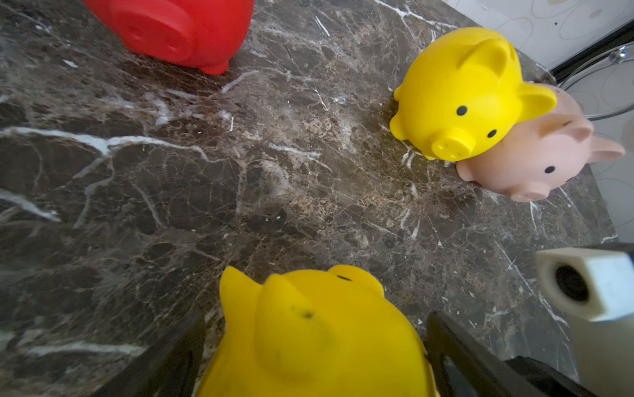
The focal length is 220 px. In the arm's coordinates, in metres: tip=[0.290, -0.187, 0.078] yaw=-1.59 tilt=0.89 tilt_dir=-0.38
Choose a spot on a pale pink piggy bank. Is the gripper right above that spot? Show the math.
Pale pink piggy bank: pixel (549, 145)
Where the gripper would land: (274, 308)
Offset right in the image ≈ 0.229 m
Offset up in the image ≈ 0.127 m
Image right, in the arm's axes = (cos(yaw), sin(yaw)) = (cos(-1.59), sin(-1.59)) = (-0.019, -1.000)
Image up, in the arm's axes = (-sin(yaw), cos(yaw)) = (1.000, -0.019)
Move = offset right · image right + offset up · image up = 0.229 · (-0.019, -1.000) + 0.127 · (1.000, -0.019) = (0.123, -0.231) m
Target = tip + move = (0.290, -0.187) + (0.123, -0.231) = (0.413, -0.418) m
Distance to move = √(0.123² + (-0.231)²) = 0.262 m
Lined up (within 0.02 m)? 0.262 ≥ 0.02, so no
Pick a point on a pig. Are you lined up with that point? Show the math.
Pig: pixel (463, 95)
Where the gripper would land: (274, 308)
Offset right in the image ≈ 0.125 m
Offset up in the image ≈ 0.148 m
Image right, in the arm's axes = (cos(yaw), sin(yaw)) = (cos(-1.59), sin(-1.59)) = (-0.019, -1.000)
Image up, in the arm's axes = (-sin(yaw), cos(yaw)) = (1.000, -0.019)
Move = offset right · image right + offset up · image up = 0.125 · (-0.019, -1.000) + 0.148 · (1.000, -0.019) = (0.146, -0.128) m
Target = tip + move = (0.290, -0.187) + (0.146, -0.128) = (0.436, -0.315) m
Distance to move = √(0.146² + (-0.128)²) = 0.194 m
Lined up (within 0.02 m)? 0.194 ≥ 0.02, so no
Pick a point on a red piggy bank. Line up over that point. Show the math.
Red piggy bank: pixel (188, 32)
Where the gripper would land: (274, 308)
Offset right in the image ≈ -0.072 m
Offset up in the image ≈ 0.137 m
Image right, in the arm's axes = (cos(yaw), sin(yaw)) = (cos(-1.59), sin(-1.59)) = (-0.019, -1.000)
Image up, in the arm's axes = (-sin(yaw), cos(yaw)) = (1.000, -0.019)
Move = offset right · image right + offset up · image up = -0.072 · (-0.019, -1.000) + 0.137 · (1.000, -0.019) = (0.138, 0.069) m
Target = tip + move = (0.290, -0.187) + (0.138, 0.069) = (0.428, -0.118) m
Distance to move = √(0.138² + 0.069²) = 0.154 m
Lined up before the move (within 0.02 m)? 0.154 ≥ 0.02, so no
